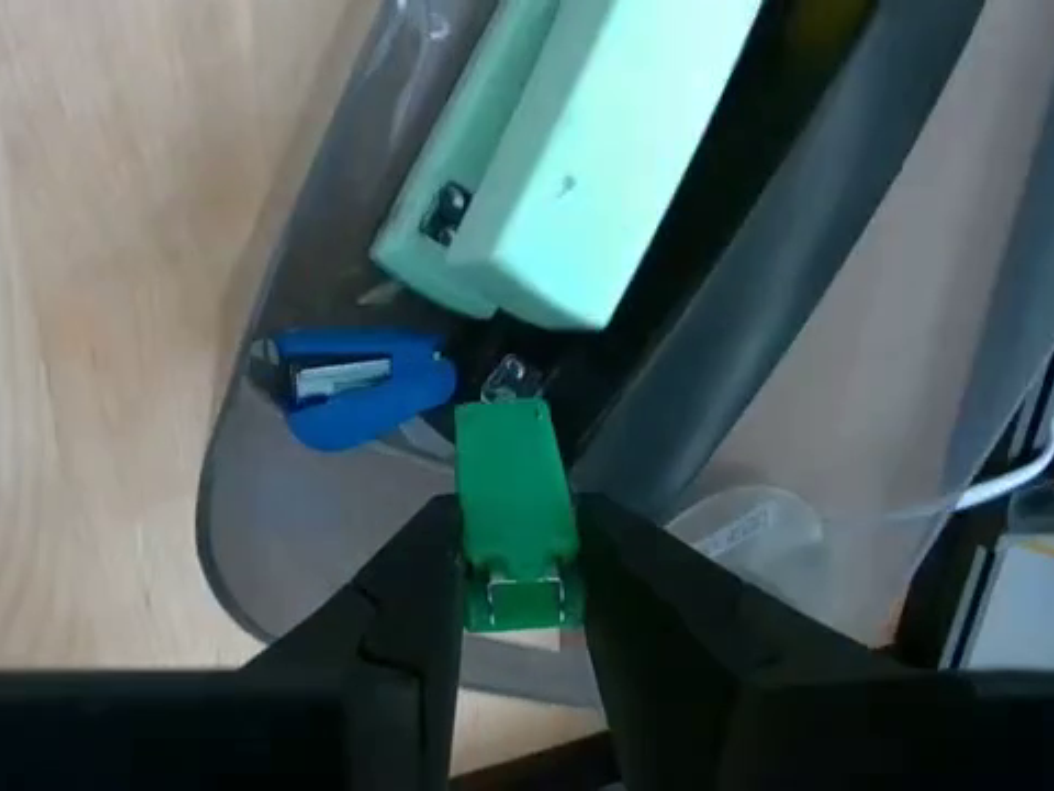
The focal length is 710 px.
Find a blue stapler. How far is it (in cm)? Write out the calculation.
Pixel: (365, 376)
Edge pixels: (282, 390), (453, 390)
Apparent size = 453 − 282 = 171 px
Physical size ≈ 3.6 cm
Distance from the camera = focal length × physical size / apparent size = 710 × 3.6 / 171 = 14.9 cm
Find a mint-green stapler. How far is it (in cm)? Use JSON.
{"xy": [550, 165], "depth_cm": 11.7}
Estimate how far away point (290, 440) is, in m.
0.17
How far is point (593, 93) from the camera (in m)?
0.12
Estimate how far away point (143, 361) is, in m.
0.15
